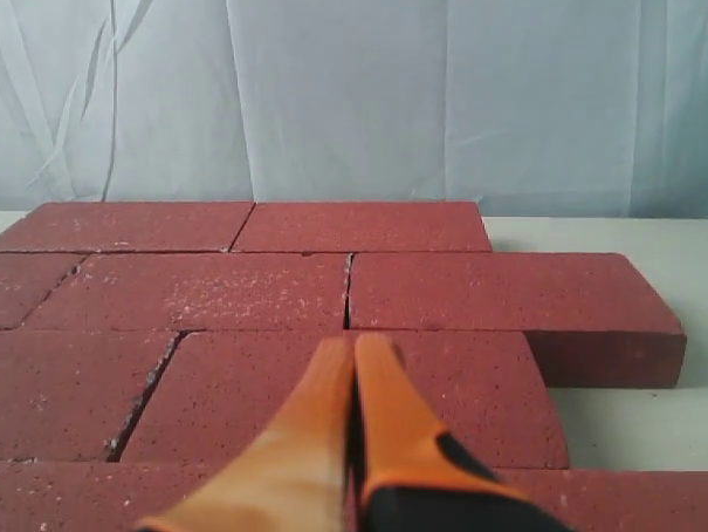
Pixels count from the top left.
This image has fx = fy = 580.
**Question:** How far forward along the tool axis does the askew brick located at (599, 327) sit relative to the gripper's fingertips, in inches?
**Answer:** about 9.9 inches

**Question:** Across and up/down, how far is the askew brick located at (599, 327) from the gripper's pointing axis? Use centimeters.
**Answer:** right: 17.0 centimeters; down: 13.5 centimeters

